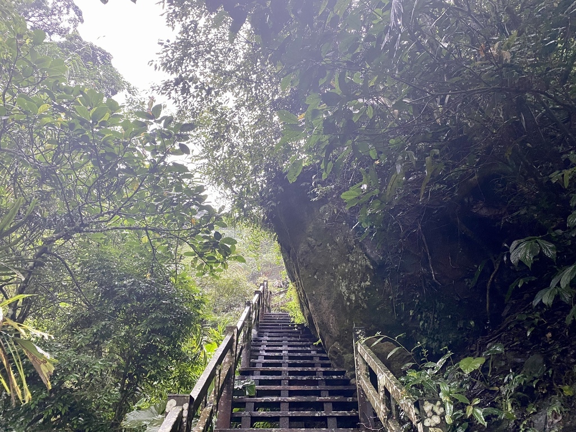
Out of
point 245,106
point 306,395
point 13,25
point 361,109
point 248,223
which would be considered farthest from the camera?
point 248,223

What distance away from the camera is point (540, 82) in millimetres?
1737

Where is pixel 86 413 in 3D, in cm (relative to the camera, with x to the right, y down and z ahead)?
(-207, 203, 300)

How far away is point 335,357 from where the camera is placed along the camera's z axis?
3781mm

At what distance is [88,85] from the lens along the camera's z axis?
409 centimetres

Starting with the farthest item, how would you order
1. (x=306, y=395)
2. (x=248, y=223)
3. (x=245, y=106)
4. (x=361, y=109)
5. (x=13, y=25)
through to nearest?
1. (x=248, y=223)
2. (x=245, y=106)
3. (x=306, y=395)
4. (x=13, y=25)
5. (x=361, y=109)

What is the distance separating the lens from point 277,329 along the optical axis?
6008 millimetres

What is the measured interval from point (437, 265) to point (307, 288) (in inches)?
81.2

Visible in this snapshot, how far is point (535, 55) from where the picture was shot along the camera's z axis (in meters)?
1.70

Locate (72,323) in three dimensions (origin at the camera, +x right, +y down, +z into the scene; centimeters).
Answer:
(-261, 130, 353)

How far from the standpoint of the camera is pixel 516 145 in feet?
6.03

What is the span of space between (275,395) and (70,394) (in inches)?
82.9

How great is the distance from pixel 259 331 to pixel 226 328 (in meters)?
2.72

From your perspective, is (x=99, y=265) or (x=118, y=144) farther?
(x=99, y=265)

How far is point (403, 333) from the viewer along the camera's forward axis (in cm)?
299

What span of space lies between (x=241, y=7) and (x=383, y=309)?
10.5 feet

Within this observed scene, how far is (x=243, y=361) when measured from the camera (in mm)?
4035

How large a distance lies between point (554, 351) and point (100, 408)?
13.4 ft

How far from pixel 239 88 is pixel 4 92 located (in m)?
3.20

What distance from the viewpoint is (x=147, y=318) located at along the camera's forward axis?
145 inches

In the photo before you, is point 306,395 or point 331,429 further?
point 306,395

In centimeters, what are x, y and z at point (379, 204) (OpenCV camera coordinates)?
(67, -8, 214)
